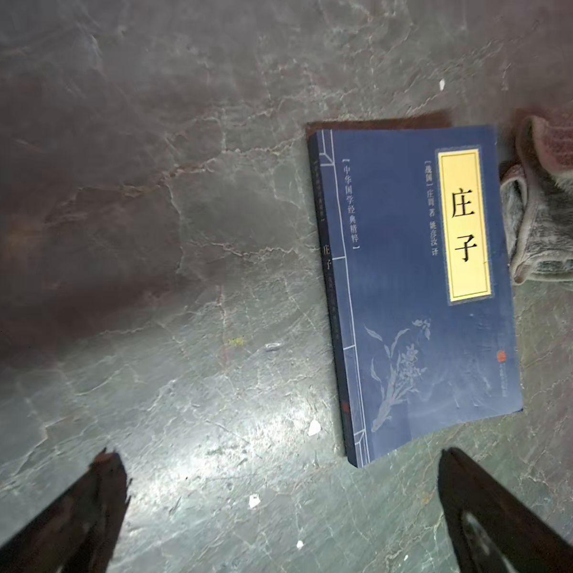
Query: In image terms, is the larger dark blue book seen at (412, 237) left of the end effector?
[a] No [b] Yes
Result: [a] No
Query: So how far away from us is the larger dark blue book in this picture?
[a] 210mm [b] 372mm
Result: [a] 210mm
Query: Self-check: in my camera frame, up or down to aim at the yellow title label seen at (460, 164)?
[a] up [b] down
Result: [a] up
